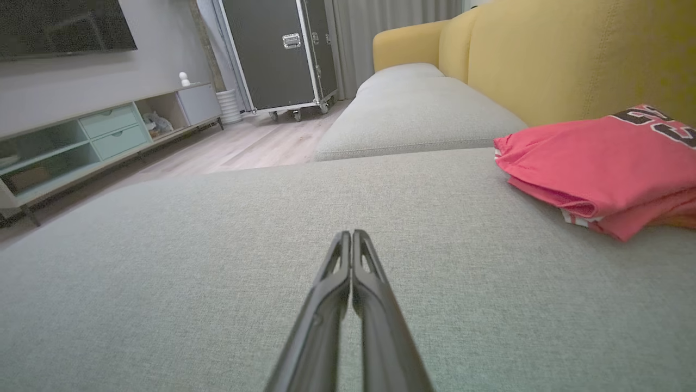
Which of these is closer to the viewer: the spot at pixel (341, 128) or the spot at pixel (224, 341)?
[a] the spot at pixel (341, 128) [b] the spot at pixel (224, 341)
[b]

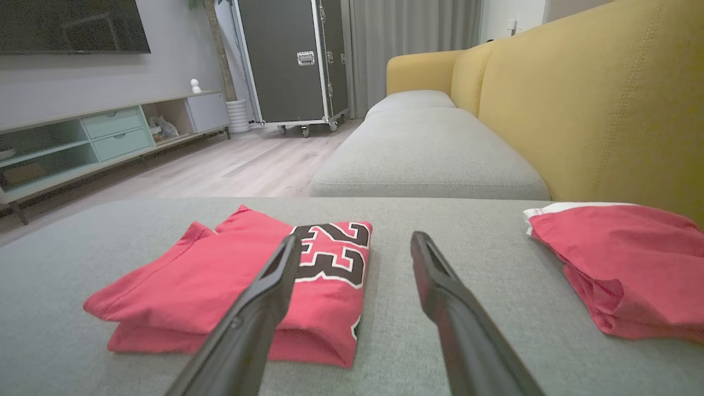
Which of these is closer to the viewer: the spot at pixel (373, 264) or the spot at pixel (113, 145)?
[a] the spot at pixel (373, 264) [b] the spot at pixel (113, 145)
[a]

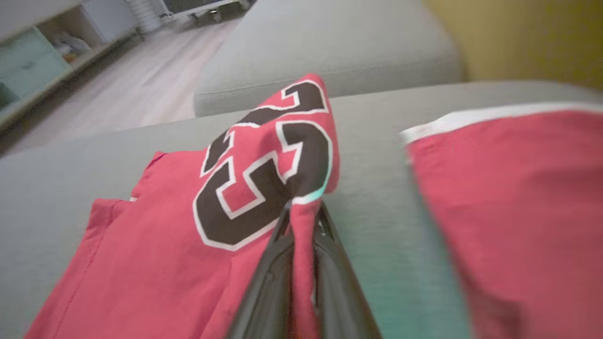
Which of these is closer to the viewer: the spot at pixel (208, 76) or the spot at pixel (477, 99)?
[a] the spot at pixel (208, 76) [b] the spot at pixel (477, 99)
[b]

